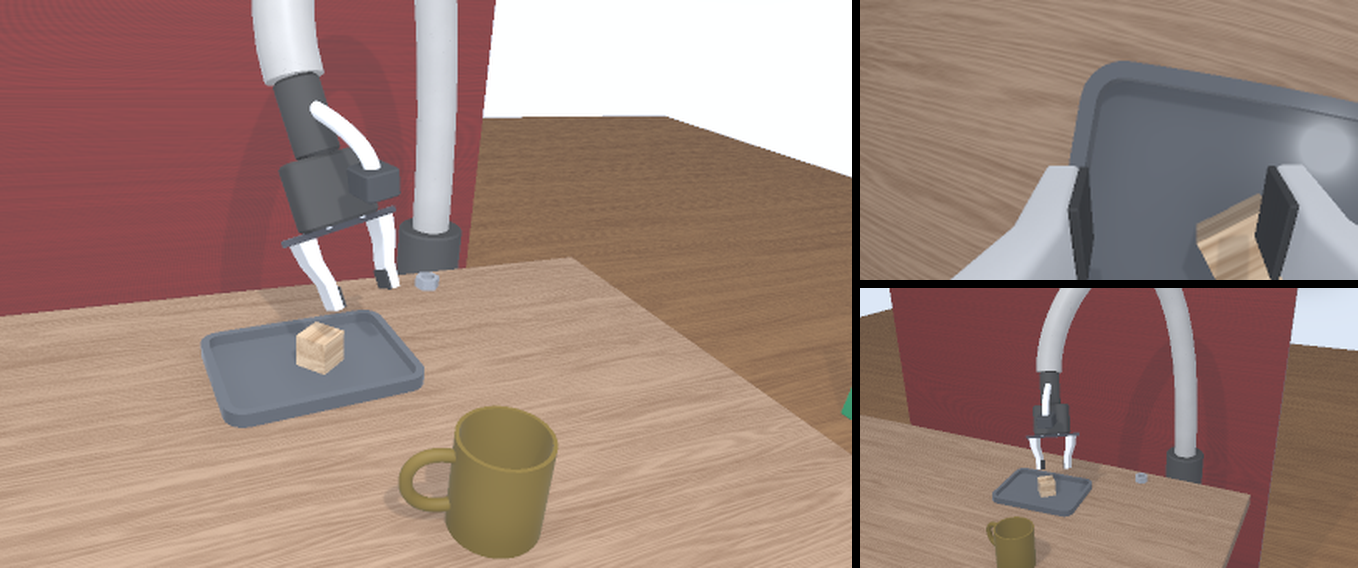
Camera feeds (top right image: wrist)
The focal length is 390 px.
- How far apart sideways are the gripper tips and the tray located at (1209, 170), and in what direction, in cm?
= right by 2.2
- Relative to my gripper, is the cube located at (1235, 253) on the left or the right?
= right
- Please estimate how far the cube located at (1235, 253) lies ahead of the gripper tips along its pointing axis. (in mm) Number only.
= 26
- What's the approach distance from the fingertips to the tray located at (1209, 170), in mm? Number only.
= 69
